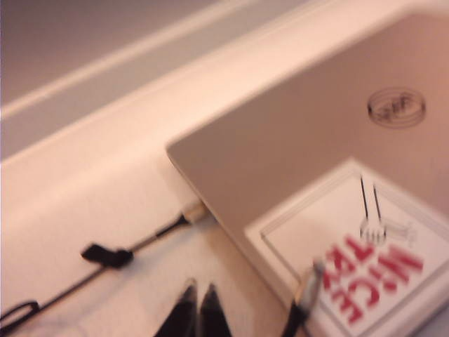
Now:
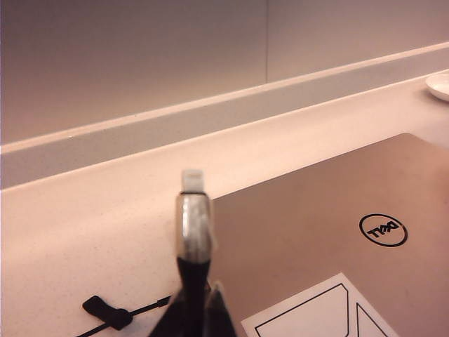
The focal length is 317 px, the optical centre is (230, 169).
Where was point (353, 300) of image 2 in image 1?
[369, 184]
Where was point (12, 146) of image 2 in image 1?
out of view
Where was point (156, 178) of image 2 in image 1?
[142, 122]
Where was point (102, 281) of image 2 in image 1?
[99, 229]
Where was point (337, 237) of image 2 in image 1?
[344, 130]
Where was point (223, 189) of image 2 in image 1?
[214, 116]
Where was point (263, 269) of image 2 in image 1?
[263, 178]
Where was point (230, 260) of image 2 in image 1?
[226, 177]
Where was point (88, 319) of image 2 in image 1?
[90, 266]
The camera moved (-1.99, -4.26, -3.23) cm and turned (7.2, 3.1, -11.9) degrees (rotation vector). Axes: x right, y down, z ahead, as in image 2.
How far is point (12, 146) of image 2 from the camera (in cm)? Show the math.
In image 1: out of view, so can't triangulate
Estimated depth ≈ 38.7 cm
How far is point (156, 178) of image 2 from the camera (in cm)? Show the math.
In image 1: (142, 122)
Lens distortion: small
Corrected for the turn = (142, 122) rotated by (-7.2, -3.1, 11.9) degrees = (132, 143)
Shift in y = 143 - 178 = -35 px
Pixels from centre = 143 - 169 = -26 px
Depth = (focal length * move down - pixels from centre * move ahead) / shift = (317 * (-4.26) - (-26) * (-3.23)) / (-35) = (-1350.42 - 83.98) / (-35) = -1434.4 / (-35) = 41.0 cm
